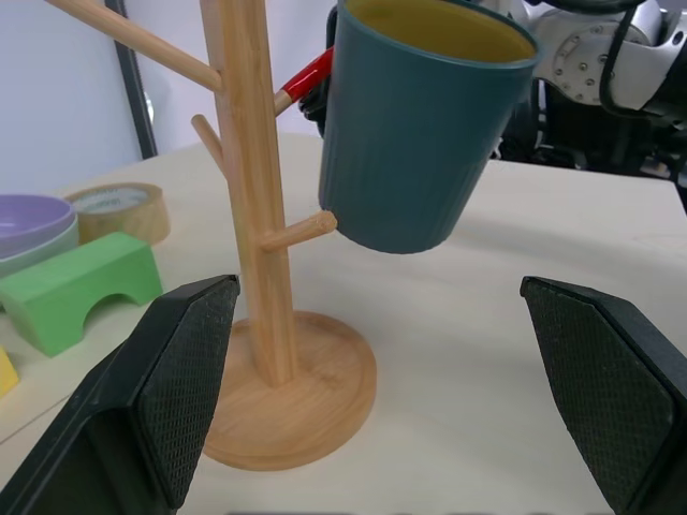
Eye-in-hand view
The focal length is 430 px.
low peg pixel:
(295, 231)
